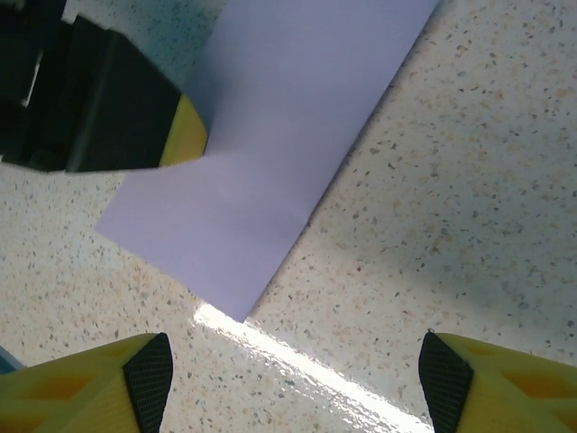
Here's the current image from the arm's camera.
What's the depth to point 217,109 (centimetres)? Number only. Answer: 21.4
At what distance from the camera does point 405,396 appear (centimetres)? Number only. Answer: 16.8
How much further from the camera does point 161,217 appear to be than point 445,255 (centimetres)? Number only. Answer: 5.8
please estimate depth for point 224,236
(in centimetres) Number only. Answer: 20.9
Checking: how far is point 213,97 from my camera right now (centimetres)? Number only. Answer: 21.5
Find out if point 165,50 is farther than 10 centimetres from the camera
Write 1 for yes and 0 for no. Answer: 1
